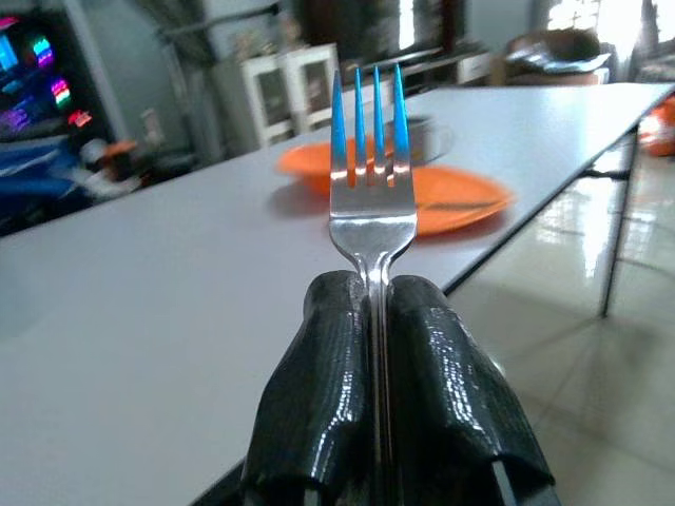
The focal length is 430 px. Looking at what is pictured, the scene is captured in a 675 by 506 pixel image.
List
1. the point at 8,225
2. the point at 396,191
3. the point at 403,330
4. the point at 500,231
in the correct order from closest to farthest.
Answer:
the point at 403,330 < the point at 396,191 < the point at 500,231 < the point at 8,225

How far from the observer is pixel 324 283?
10.4 cm

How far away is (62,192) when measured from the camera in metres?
0.835

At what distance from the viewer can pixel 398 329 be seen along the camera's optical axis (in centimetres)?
7.3

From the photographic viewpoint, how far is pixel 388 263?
11.1cm

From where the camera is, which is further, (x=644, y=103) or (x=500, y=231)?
(x=644, y=103)

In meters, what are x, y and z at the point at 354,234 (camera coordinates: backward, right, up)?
(-0.119, 0.003, 0.005)

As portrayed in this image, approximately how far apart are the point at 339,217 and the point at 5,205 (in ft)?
3.008

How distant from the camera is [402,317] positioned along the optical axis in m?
0.074

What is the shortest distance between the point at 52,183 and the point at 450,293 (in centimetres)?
80.7

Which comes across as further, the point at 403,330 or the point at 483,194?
the point at 483,194

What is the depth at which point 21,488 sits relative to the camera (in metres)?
0.250

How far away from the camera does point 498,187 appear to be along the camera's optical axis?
546 mm

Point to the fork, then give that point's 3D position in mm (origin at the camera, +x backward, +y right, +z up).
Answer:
(372, 168), at (-137, 9, 27)

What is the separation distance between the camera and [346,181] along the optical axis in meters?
0.134

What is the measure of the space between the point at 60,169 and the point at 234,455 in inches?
32.48

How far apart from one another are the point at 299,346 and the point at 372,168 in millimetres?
79

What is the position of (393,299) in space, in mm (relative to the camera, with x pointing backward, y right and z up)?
(-81, 9, -9)
